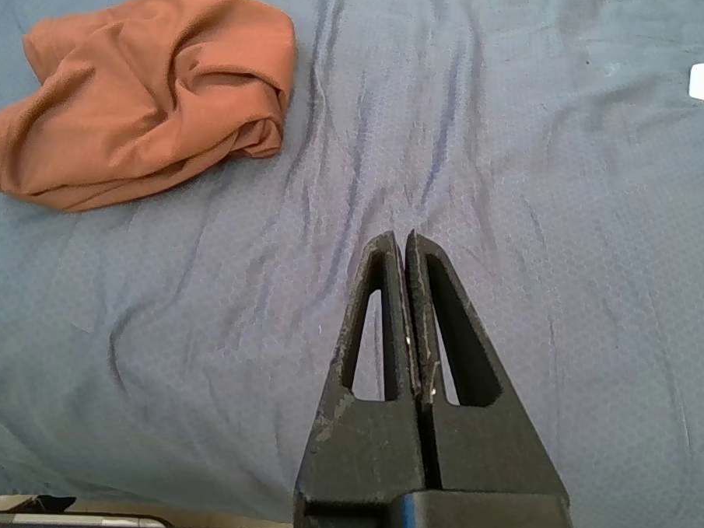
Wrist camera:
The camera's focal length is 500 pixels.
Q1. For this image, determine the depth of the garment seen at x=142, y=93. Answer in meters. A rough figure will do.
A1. 0.44 m.

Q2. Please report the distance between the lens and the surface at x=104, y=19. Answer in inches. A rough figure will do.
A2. 20 in.

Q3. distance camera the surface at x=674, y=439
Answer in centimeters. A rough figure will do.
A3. 31 cm.

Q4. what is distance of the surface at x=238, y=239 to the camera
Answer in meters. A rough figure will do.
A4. 0.38 m.

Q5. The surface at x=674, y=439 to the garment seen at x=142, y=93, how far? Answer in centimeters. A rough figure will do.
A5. 48 cm.

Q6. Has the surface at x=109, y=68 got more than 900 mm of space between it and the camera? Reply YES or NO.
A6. NO.

